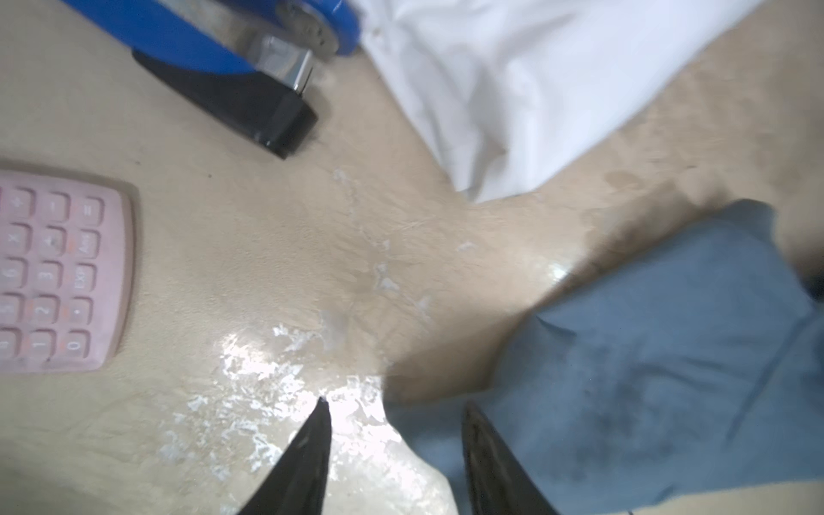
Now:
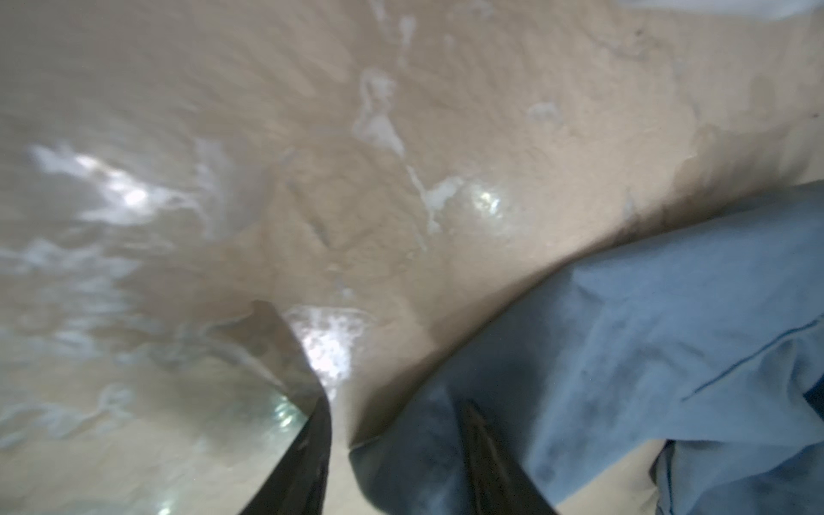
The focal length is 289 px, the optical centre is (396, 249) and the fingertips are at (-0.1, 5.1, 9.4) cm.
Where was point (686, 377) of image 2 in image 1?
[715, 391]
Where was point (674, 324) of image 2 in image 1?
[662, 343]
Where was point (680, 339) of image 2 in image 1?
[682, 355]
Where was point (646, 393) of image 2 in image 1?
[661, 407]
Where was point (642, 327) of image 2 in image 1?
[628, 349]
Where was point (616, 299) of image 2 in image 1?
[586, 331]
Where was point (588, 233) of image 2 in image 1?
[535, 295]
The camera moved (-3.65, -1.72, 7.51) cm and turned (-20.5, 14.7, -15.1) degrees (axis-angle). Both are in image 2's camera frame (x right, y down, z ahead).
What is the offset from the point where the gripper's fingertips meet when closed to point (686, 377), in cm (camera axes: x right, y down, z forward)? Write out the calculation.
Same point in image 1: (715, 391)
Lens distortion: small
Corrected for the turn = (715, 391) rotated by (20.5, -14.7, 15.1) degrees = (540, 311)
Shift in x = 540 - 686 = -146 px
Pixels from centre = 540 - 396 = 144 px
Depth = (focal length · move right - pixels from centre · move ahead) / shift = (289 · (-3.65) - 144 · 7.51) / (-146) = (-1054.85 - 1081.44) / (-146) = -2136.29 / (-146) = 14.6 cm
Right of the camera ≈ 14.8 cm
Down from the camera ≈ 6.1 cm
Offset = (right, down, depth) - fingertips = (14.8, 6.1, 14.6) - (-0.1, 5.1, 9.4) = (14.9, 1.0, 5.2) cm
If I closed now, would that point be between the fingertips? no
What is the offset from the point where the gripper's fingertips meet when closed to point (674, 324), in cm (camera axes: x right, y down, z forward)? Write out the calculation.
Same point in image 1: (662, 343)
Lens distortion: small
Corrected for the turn = (662, 343) rotated by (20.5, -14.7, 15.1) degrees = (524, 274)
Shift in x = 524 - 674 = -150 px
Pixels from centre = 524 - 396 = 128 px
Depth = (focal length · move right - pixels from centre · move ahead) / shift = (289 · (-3.65) - 128 · 7.51) / (-150) = (-1054.85 - 961.28) / (-150) = -2016.13 / (-150) = 13.4 cm
Right of the camera ≈ 13.0 cm
Down from the camera ≈ 3.3 cm
Offset = (right, down, depth) - fingertips = (13.0, 3.3, 13.4) - (-0.1, 5.1, 9.4) = (13.1, -1.8, 4.0) cm
If I closed now, would that point be between the fingertips? no
